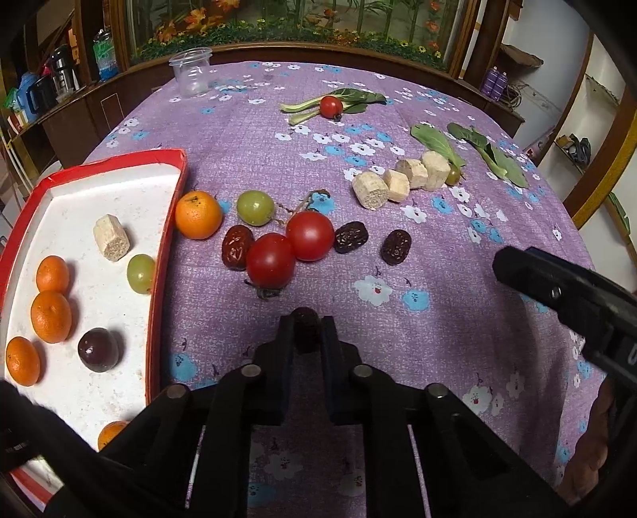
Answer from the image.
**Distance from the surface at column 428, row 448 to the surface at column 305, row 51?**
Somewhere around 51.9 inches.

**Is the distance from the camera to the surface at column 305, row 51 smaller than the distance from the camera to the surface at column 316, row 419?**
no

**Range to the surface at column 264, row 182?**
Around 8.1 inches.

**Does the surface at column 428, row 448 sit beyond the 0.9 inches mark from the camera?**
yes

**the depth at the surface at column 104, row 318?**
Roughly 4.8 inches from the viewpoint.

**Looking at this photo, what's the depth of the surface at column 420, row 264?**
Somewhere near 6.8 inches.

**Quick one: depth of the surface at column 402, row 107?**
It's 14.0 inches away.

**Using depth, how far is the surface at column 264, row 182 from the surface at column 402, row 107?**
Approximately 13.0 inches.

